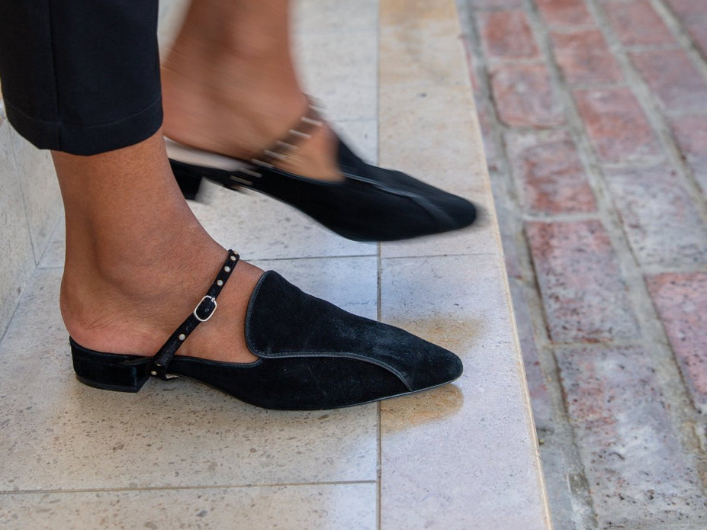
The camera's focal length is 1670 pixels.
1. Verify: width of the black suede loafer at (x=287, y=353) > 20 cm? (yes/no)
no
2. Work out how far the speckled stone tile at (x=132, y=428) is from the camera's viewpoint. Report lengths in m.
approx. 1.148 m
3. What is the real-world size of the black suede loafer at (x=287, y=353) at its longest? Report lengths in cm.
approx. 26.2 cm
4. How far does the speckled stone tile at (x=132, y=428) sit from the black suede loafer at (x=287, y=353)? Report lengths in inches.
approx. 4.8 in
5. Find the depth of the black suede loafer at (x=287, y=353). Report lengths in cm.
approx. 112.5 cm
